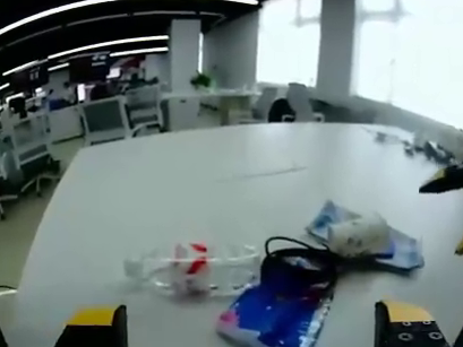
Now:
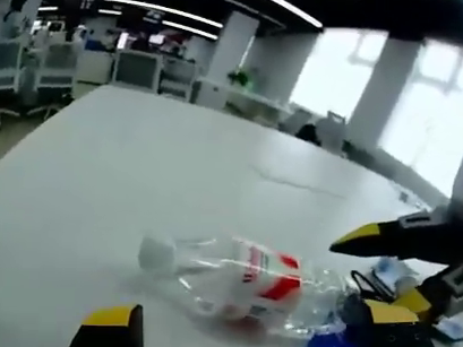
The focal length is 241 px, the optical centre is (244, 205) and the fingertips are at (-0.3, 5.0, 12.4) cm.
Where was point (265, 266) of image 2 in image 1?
[184, 256]
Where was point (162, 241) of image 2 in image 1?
[132, 260]
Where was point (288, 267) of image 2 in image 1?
[198, 252]
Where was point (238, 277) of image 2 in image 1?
[173, 267]
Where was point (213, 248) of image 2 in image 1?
[162, 254]
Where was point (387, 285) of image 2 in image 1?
[323, 237]
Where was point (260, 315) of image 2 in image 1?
[199, 286]
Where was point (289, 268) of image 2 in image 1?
[199, 253]
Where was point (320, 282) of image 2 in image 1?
[237, 255]
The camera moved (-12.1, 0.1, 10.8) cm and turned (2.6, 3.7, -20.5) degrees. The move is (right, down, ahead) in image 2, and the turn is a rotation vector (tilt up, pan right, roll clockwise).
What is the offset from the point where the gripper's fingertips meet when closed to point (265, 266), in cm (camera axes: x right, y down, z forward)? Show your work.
Match in image 1: (184, 256)
Lens distortion: small
Without the rotation = (184, 256) rotated by (-2.6, -3.7, 20.5) degrees = (150, 241)
Shift in x = 150 - 265 = -115 px
Pixels from centre = 150 - 244 = -94 px
Depth = (focal length * move right - pixels from centre * move ahead) / shift = (241 * (-12.1) - (-94) * 10.8) / (-115) = (-2916.1 - (-1015.2)) / (-115) = -1900.9 / (-115) = 16.5 cm
Right of the camera = (x - centre x) * depth / focal length = (265 - 244) * 16.5 / 241 = 1.4 cm
Down from the camera = (y - centre y) * depth / focal length = (266 - 205) * 16.5 / 241 = 4.2 cm
Offset = (right, down, depth) - fingertips = (1.4, 4.2, 16.5) - (-0.3, 5.0, 12.4) = (1.7, -0.8, 4.1) cm
Would closing now pinch that exact spot? no
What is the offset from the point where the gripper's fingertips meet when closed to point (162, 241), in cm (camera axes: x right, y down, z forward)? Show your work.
Match in image 1: (132, 260)
Lens distortion: too large to triangulate
Depth by eye: about 15.7 cm
Right of the camera: about -5.6 cm
Down from the camera: about 2.5 cm
Offset = (right, down, depth) - fingertips = (-5.6, 2.5, 15.7) - (-0.3, 5.0, 12.4) = (-5.3, -2.5, 3.3) cm
Would closing now pinch that exact spot? no
